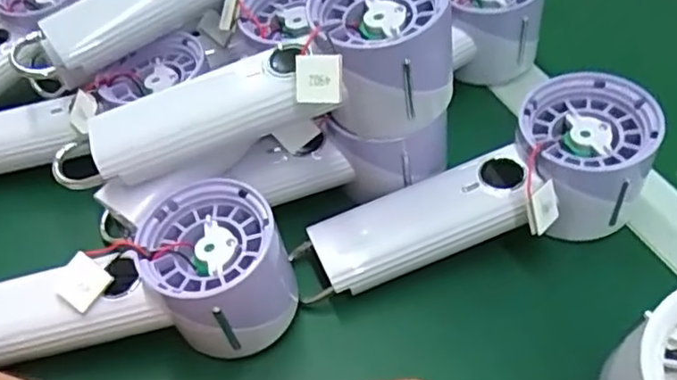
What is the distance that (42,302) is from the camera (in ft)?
0.91

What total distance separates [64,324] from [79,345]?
0.01m

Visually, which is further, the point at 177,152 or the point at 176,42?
the point at 176,42

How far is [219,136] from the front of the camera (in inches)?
11.34

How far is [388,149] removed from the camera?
0.32 m

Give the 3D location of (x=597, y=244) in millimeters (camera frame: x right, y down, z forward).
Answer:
(133, 28, 345)

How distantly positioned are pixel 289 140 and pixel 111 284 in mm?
111

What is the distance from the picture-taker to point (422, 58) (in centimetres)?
27.8

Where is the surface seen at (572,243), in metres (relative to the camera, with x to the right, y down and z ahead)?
(0.120, 0.028, 0.345)

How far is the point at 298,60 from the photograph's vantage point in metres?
0.27

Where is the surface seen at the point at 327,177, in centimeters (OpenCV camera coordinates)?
(-0.6, -0.7, 34.0)

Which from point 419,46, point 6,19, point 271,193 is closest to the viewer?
point 419,46

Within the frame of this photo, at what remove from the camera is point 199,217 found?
0.965ft

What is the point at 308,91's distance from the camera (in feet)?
0.90

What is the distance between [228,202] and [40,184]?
14.9cm

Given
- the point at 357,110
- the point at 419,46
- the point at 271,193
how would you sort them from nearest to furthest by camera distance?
the point at 419,46 → the point at 357,110 → the point at 271,193

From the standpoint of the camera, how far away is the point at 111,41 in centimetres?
34.0

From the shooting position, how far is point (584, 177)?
1.016 feet

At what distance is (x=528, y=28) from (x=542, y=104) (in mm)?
83

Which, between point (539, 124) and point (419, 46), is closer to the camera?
point (419, 46)

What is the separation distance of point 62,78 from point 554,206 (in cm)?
28.2

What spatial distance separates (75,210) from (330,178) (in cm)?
16.2

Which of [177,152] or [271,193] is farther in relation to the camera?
[271,193]
